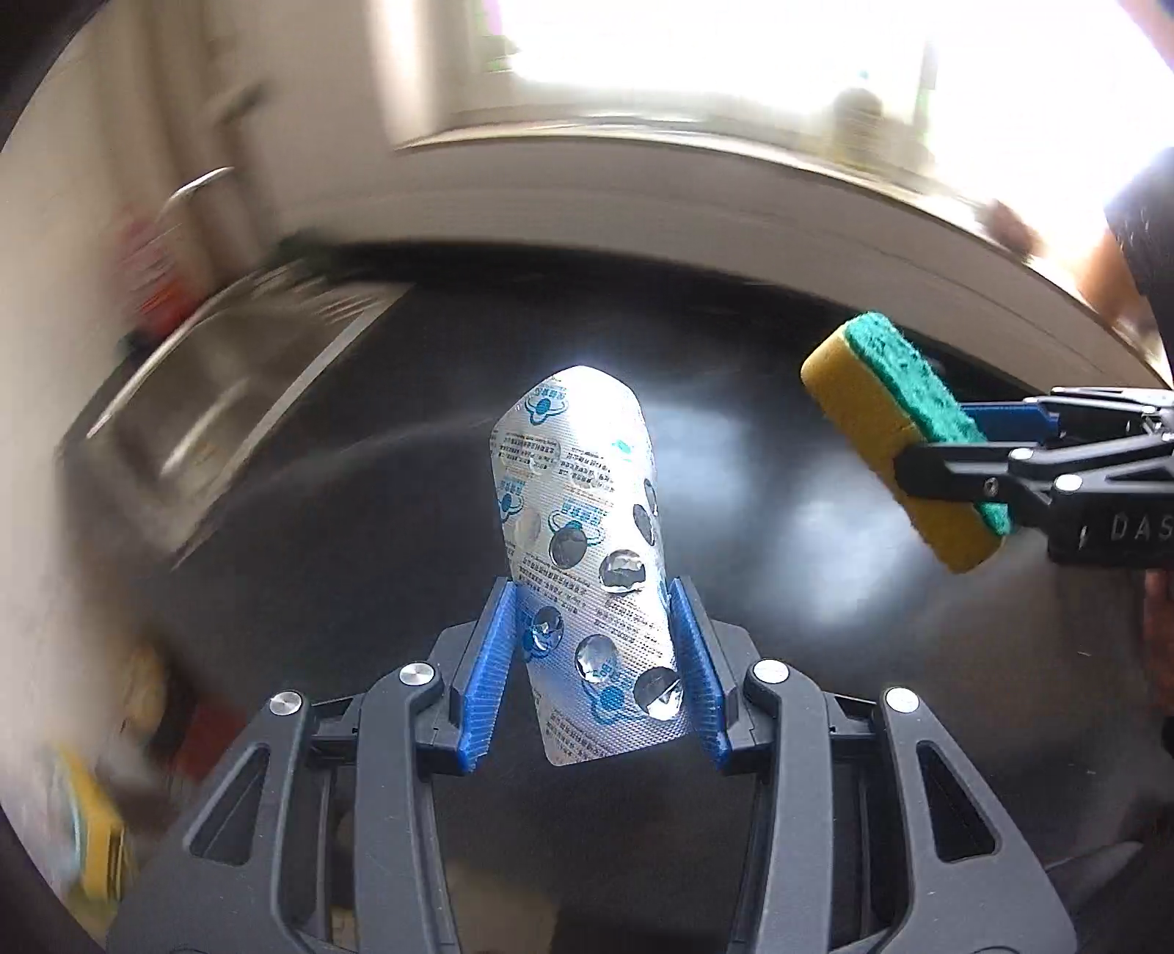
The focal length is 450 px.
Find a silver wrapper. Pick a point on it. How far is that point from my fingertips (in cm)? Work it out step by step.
Where the fingertips would meet: pixel (585, 593), depth ~ 13.1 cm
Silver wrapper: pixel (572, 448), depth ~ 12.8 cm
Forward = object depth - fingertip depth = 12.8 - 13.1 = -0.3 cm
Right of the fingertips ~ -0.4 cm
Down from the fingertips ~ -4.2 cm
Straight-line distance = sqrt(forward**2 + right**2 + down**2) = sqrt((-0.3)**2 + (-0.4)**2 + (-4.2)**2) = 4.2 cm
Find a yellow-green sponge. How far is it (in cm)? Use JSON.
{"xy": [866, 376], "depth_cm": 12.8}
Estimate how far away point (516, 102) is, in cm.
37.4
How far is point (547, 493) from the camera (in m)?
0.126
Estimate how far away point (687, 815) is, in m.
0.181
